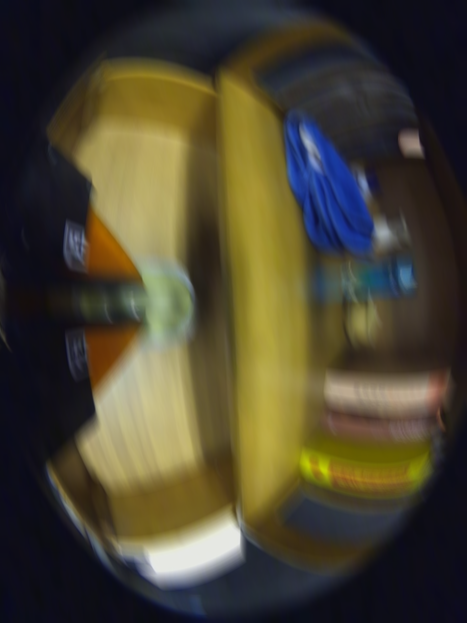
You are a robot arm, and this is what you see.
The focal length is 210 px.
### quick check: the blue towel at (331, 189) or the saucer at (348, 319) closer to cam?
The blue towel.

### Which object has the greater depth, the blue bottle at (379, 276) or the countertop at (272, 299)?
The blue bottle.

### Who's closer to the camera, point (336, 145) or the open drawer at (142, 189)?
The open drawer at (142, 189).

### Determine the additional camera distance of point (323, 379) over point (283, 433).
2.8 in.

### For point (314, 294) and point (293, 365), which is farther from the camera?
Point (314, 294).

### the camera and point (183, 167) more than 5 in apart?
Yes.

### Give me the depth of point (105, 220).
6.8 in.

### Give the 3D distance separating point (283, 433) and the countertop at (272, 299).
5.4 in.

